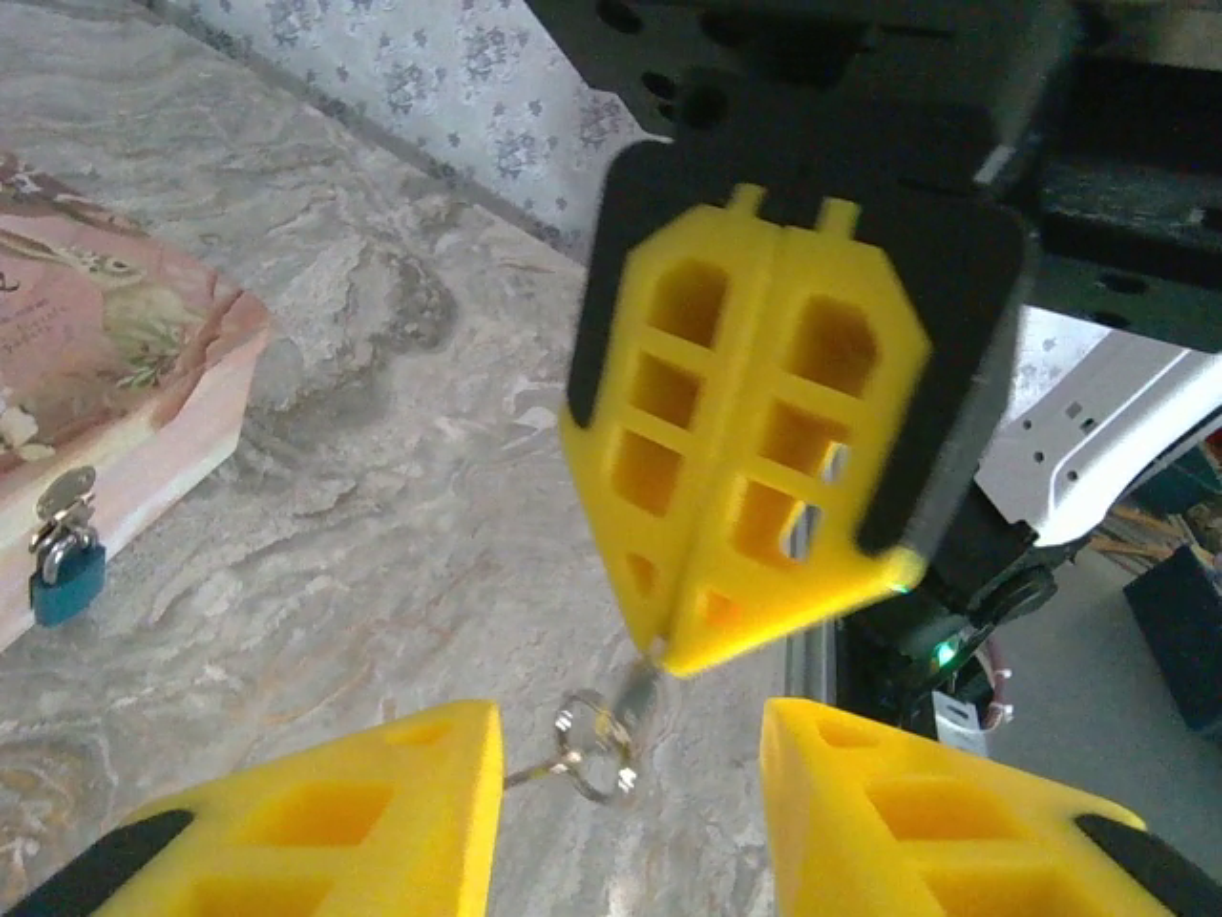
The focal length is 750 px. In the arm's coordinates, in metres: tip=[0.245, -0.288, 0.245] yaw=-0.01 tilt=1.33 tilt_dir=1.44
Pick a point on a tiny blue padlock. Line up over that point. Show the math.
Tiny blue padlock: at (63, 574)
Where the gripper would land: below the image
Error right in the image ≈ -0.130 m
Error up in the image ≈ 0.120 m
Image right, in the arm's axes = (cos(yaw), sin(yaw)) = (cos(-0.01), sin(-0.01)) = (1.000, -0.010)
Image up, in the arm's axes = (-sin(yaw), cos(yaw)) = (0.010, 1.000)
Move = error right × image right + error up × image up = -0.130 × (1.000, -0.010) + 0.120 × (0.010, 1.000) = (-0.129, 0.121) m
New position = tip + move = (0.245, -0.288) + (-0.129, 0.121) = (0.116, -0.167) m
Length of the move = √((-0.129)² + 0.121²) = 0.177 m
Already lined up (within 0.02 m)? 0.177 ≥ 0.02, so no
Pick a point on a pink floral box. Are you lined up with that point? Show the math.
Pink floral box: at (115, 363)
Where the gripper would land: below the image
Error right in the image ≈ -0.143 m
Error up in the image ≈ 0.179 m
Image right, in the arm's axes = (cos(yaw), sin(yaw)) = (cos(-0.01), sin(-0.01)) = (1.000, -0.010)
Image up, in the arm's axes = (-sin(yaw), cos(yaw)) = (0.010, 1.000)
Move = error right × image right + error up × image up = -0.143 × (1.000, -0.010) + 0.179 × (0.010, 1.000) = (-0.141, 0.180) m
New position = tip + move = (0.245, -0.288) + (-0.141, 0.180) = (0.104, -0.108) m
Length of the move = √((-0.141)² + 0.180²) = 0.229 m
Lined up (within 0.02 m)? 0.229 ≥ 0.02, so no
